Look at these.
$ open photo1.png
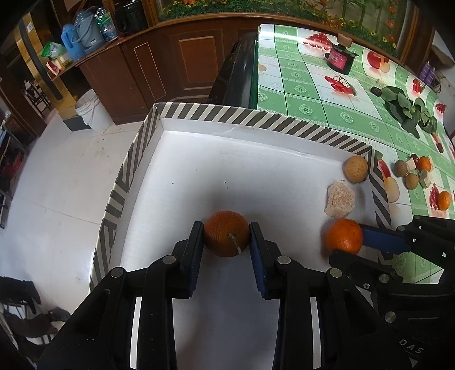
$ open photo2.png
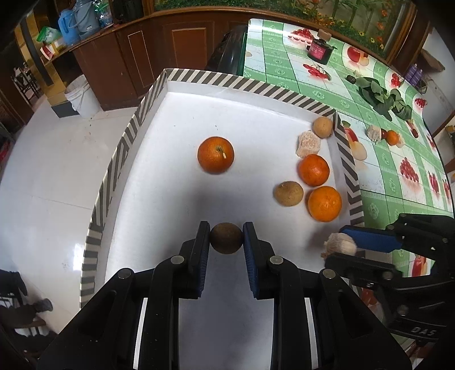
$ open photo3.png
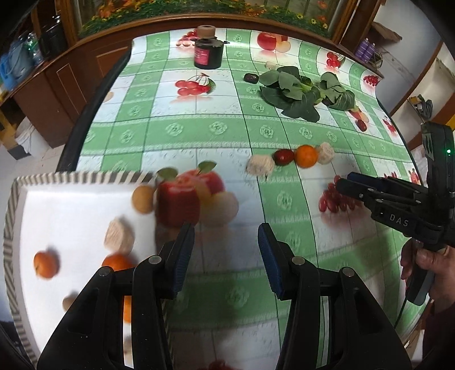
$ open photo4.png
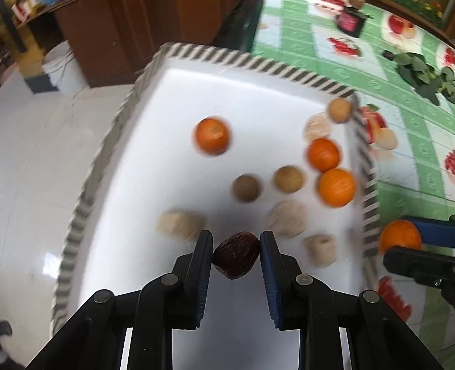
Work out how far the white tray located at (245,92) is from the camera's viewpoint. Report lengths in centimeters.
About 23.2 centimetres
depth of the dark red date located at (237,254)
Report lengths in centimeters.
About 11.4 centimetres
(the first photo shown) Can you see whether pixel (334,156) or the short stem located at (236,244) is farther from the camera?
Pixel (334,156)
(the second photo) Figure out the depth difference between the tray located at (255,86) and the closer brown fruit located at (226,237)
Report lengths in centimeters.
About 6.8 centimetres
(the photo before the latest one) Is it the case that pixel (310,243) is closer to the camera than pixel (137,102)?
Yes
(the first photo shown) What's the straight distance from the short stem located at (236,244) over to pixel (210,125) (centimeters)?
About 10.8 centimetres
